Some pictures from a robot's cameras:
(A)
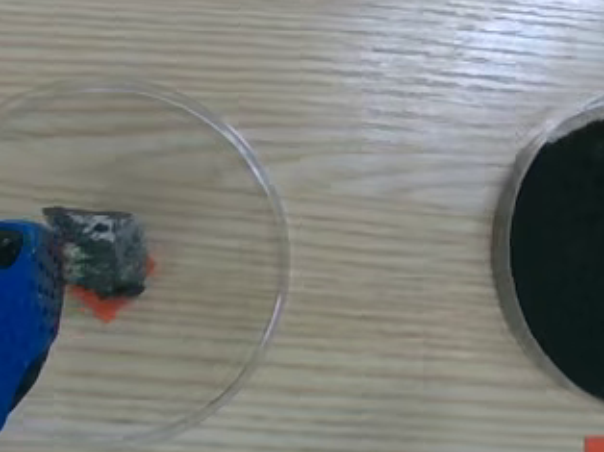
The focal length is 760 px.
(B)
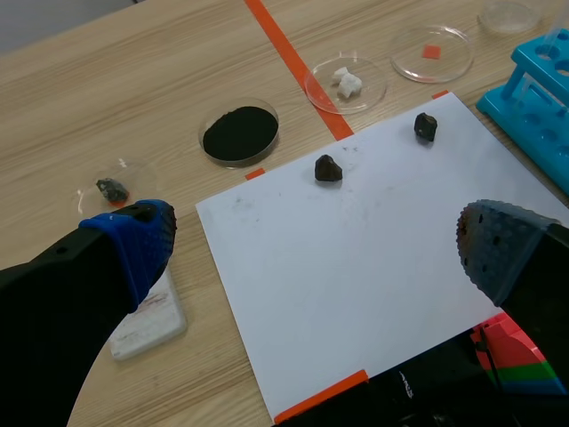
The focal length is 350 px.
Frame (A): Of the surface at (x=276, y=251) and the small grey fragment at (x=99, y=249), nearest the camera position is the small grey fragment at (x=99, y=249).
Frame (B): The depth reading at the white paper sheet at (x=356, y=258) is 30.7 cm.
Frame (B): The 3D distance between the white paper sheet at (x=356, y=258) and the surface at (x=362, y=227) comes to 3.1 cm.
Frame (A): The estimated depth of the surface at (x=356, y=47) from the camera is 21.1 cm.
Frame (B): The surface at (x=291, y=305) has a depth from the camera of 29.5 cm.
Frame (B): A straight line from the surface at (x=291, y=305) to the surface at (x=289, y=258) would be 4.3 cm long.
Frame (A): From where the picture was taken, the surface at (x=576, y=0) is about 21.8 cm away.
